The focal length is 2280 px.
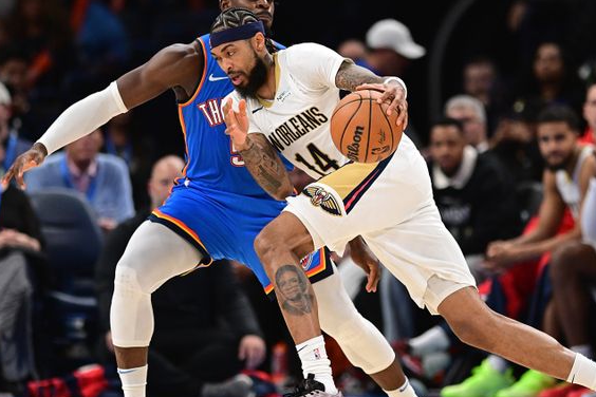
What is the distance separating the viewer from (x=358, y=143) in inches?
328

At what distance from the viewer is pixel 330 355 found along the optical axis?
16006mm

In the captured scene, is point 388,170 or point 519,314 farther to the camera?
point 519,314

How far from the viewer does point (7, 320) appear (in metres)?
15.0

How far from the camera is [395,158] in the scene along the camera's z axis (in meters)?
8.71

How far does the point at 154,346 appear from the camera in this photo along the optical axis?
14918mm

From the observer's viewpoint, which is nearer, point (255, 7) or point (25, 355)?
point (255, 7)

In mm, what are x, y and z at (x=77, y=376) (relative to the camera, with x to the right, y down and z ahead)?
(-1444, 1167, 14962)

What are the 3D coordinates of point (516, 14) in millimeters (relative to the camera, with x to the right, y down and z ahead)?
(1933, -1634, 20195)

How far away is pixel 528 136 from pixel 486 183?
1.40m

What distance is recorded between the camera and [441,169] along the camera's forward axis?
1644cm

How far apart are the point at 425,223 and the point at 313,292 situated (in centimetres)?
61

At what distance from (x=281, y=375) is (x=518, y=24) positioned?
4352 millimetres

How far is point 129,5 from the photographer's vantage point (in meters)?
23.4

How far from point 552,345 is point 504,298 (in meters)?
6.70

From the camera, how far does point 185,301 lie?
49.4ft

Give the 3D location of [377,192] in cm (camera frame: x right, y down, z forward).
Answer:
(30, -2, 852)

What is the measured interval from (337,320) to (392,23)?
1013 cm

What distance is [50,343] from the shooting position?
16.0m

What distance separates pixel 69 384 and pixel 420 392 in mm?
2367
